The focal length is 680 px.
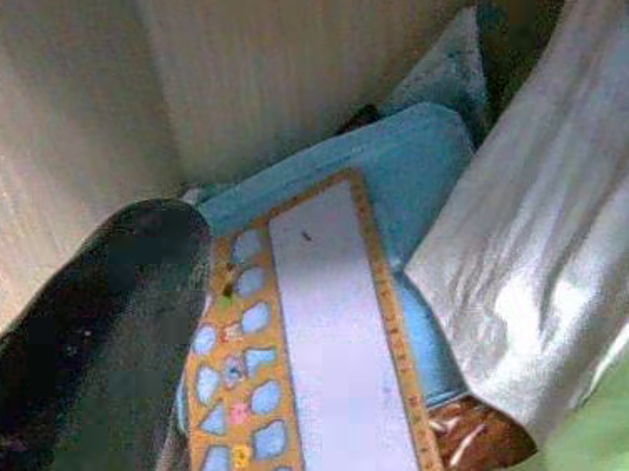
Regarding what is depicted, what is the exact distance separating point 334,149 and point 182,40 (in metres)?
0.15

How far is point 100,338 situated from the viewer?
68 mm

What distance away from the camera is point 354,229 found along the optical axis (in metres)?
0.53

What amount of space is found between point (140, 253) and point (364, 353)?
419 mm

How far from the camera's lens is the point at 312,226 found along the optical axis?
1.826ft

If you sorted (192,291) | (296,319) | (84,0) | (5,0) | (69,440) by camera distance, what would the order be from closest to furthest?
1. (69,440)
2. (192,291)
3. (5,0)
4. (84,0)
5. (296,319)

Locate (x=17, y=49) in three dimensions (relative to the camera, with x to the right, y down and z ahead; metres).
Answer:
(-0.161, -0.102, 0.385)

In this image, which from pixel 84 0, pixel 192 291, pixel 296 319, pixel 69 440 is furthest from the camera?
pixel 296 319

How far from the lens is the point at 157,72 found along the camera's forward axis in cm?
56.5

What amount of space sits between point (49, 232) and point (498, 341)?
0.928ft

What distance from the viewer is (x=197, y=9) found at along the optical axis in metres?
0.52

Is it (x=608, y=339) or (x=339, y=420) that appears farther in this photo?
(x=339, y=420)

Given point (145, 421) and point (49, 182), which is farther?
point (49, 182)

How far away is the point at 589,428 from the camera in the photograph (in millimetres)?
361

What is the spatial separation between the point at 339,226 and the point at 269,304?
0.273 feet

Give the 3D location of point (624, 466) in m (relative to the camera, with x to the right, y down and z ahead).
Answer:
(0.154, 0.115, 0.328)

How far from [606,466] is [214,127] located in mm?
413

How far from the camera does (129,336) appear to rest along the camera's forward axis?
0.240 feet

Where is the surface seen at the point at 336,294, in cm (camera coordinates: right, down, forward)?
(1.7, 4.5, 52.0)

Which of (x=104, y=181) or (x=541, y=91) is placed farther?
(x=104, y=181)

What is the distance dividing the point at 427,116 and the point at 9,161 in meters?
0.29

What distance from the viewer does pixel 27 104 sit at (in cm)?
39.5

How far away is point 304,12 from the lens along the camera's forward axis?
0.52 m
